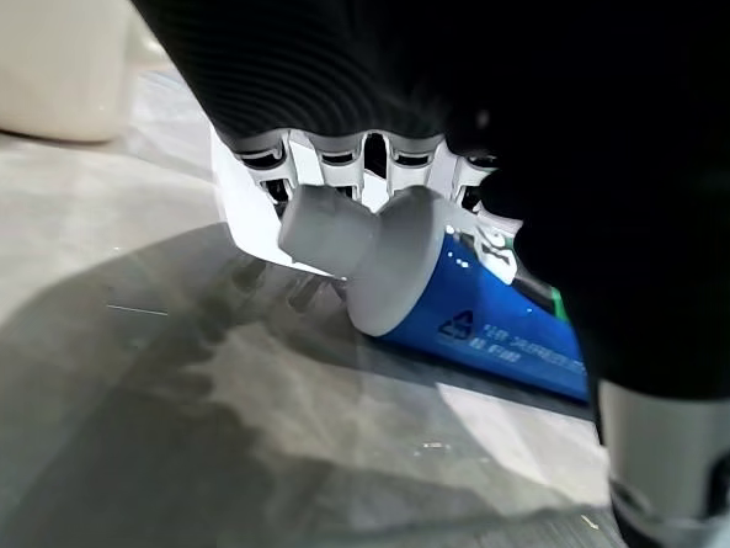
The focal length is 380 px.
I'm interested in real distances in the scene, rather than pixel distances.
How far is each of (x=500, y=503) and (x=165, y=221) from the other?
6.43 inches

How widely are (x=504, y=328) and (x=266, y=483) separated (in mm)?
106

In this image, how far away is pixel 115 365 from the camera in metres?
0.100

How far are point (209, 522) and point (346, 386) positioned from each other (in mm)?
57

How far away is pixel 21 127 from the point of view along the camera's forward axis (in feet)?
0.540

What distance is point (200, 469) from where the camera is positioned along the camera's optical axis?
3.60 inches

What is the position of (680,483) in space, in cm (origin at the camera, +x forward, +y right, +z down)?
(6.7, 5.8, 3.9)

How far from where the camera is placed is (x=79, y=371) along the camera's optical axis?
9.5 cm

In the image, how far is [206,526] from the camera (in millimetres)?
85

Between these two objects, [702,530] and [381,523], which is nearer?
[702,530]

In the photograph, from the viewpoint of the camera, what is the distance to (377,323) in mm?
148

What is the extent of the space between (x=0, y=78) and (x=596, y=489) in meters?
0.280

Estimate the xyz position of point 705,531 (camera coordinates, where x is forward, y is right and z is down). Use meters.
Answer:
(0.073, 0.070, 0.053)

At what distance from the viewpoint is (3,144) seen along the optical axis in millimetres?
155

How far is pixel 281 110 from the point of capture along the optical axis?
8.5 cm

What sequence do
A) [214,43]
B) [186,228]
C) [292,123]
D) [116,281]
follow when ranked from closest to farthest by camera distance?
[214,43], [292,123], [116,281], [186,228]

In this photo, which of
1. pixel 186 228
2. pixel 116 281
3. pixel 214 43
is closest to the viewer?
pixel 214 43

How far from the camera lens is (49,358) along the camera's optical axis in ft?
0.309

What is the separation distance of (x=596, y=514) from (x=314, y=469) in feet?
0.360

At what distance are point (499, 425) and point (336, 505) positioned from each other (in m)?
0.080

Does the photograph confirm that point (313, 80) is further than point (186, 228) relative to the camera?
No

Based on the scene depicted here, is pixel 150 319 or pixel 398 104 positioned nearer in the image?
pixel 398 104

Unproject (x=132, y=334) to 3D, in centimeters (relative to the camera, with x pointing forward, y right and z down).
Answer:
(11.0, -6.4, 1.7)
